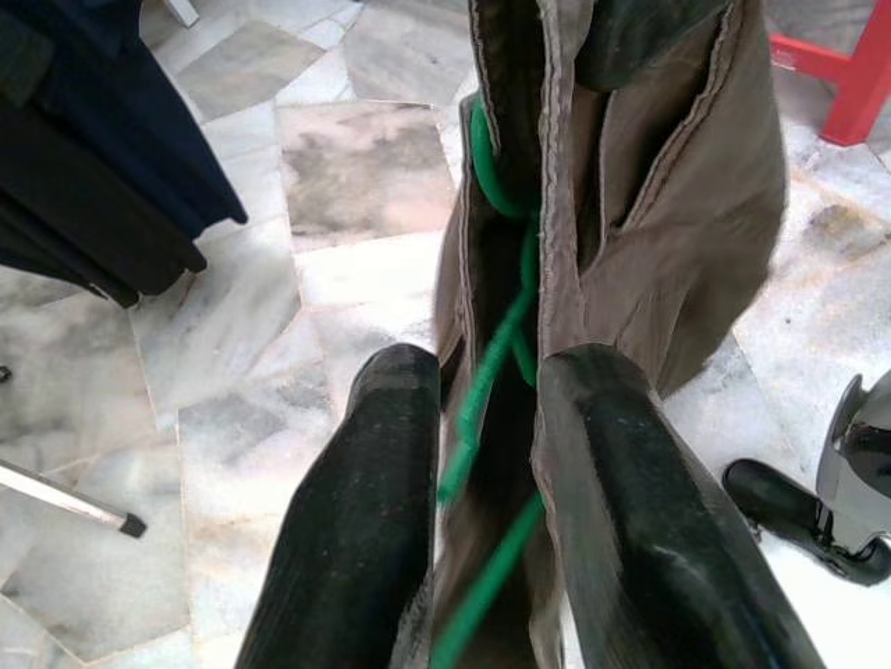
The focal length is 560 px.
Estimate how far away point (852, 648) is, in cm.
60.6
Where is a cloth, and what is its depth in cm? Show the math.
Position in the image: (106, 91)
Endpoints: (73, 135), (171, 86)
Span in the image = √((171 − 73)² + (135 − 86)²) = 110 px
Real span ≈ 12.6 cm
Depth = focal length × real span / span in the image = 560 × 12.6 / 110 = 64.1 cm
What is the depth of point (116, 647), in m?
0.766
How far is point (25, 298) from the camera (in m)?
1.043
